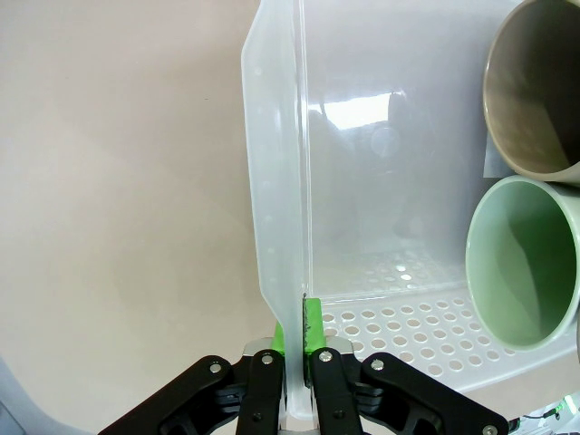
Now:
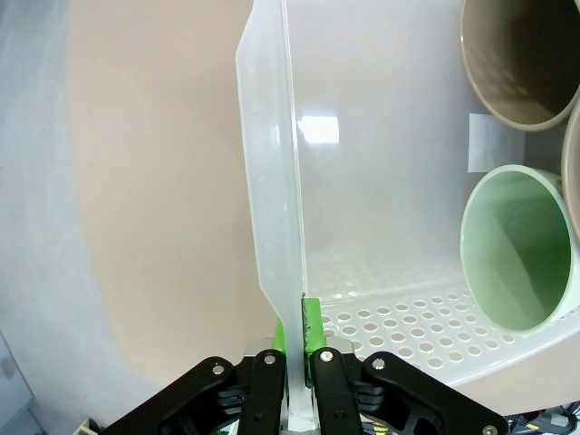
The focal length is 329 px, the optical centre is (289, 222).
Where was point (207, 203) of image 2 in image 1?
[27, 290]
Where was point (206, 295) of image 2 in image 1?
[57, 361]
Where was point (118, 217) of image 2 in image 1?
out of view
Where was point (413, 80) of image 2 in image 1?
[127, 161]
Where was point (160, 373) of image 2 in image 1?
[62, 418]
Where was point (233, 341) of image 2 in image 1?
[91, 395]
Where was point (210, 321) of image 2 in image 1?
[69, 380]
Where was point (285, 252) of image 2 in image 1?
moved
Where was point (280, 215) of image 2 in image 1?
moved
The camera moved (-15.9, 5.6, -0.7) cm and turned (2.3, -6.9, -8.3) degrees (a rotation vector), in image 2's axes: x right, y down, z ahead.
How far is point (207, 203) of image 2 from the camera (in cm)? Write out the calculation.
In image 1: (27, 290)
Lens distortion: too large to triangulate
Estimated depth ≈ 27.0 cm
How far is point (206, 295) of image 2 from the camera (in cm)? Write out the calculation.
In image 1: (57, 361)
Lens distortion: too large to triangulate
Estimated depth ≈ 30.0 cm
